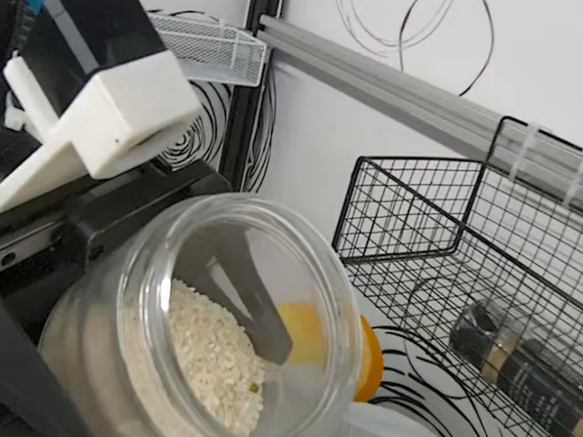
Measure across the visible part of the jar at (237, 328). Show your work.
True size ~ 9.6 cm
Edges: (91, 430), (338, 259)
Apparent size = sqrt((338 - 91)**2 + (430 - 259)**2) = 300 px
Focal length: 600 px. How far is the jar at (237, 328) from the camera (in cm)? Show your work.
Distance from the camera = focal length * true size / apparent size = 600 * 9.6 / 300 = 19.2 cm
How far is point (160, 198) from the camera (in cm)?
24.4
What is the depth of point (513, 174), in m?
0.499
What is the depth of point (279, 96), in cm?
85.3
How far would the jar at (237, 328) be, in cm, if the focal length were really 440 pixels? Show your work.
Distance from the camera = focal length * true size / apparent size = 440 * 9.6 / 300 = 14.1 cm
